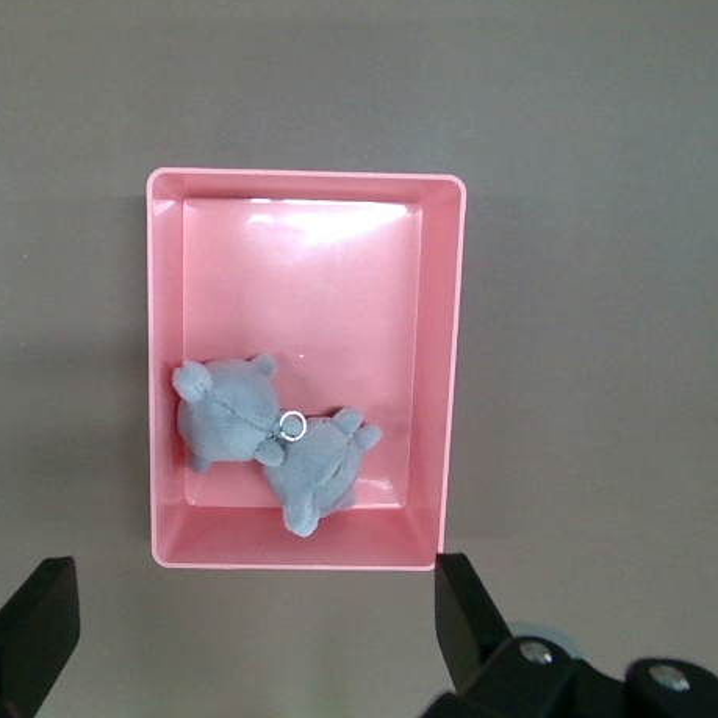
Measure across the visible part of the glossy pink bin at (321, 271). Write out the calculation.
Actual size ≈ 24.5 cm
Edge pixels: (148, 367), (453, 370)
Size in pixels = √((453 - 148)² + (370 - 367)²) = 305 px
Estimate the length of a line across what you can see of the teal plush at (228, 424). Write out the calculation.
Actual size ≈ 8.8 cm
Edge pixels: (222, 359), (232, 461)
Size in pixels = √((232 - 222)² + (461 - 359)²) = 102 px
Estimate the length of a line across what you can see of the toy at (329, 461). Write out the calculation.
Actual size ≈ 10.6 cm
Edge pixels: (283, 513), (361, 426)
Size in pixels = √((361 - 283)² + (513 - 426)²) = 117 px
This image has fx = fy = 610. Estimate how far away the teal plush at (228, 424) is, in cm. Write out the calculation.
Distance from the camera = focal length · actual size / size in pixels = 610 · 8.8 / 102 = 52.6 cm
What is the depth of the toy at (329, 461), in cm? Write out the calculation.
Distance from the camera = focal length · actual size / size in pixels = 610 · 10.6 / 117 = 55.3 cm
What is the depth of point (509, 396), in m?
0.581
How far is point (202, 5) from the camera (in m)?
0.525
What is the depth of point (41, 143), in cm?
54.1
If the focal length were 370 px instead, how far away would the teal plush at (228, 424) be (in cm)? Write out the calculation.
Distance from the camera = focal length · actual size / size in pixels = 370 · 8.8 / 102 = 31.9 cm
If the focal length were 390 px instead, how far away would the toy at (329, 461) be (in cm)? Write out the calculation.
Distance from the camera = focal length · actual size / size in pixels = 390 · 10.6 / 117 = 35.3 cm
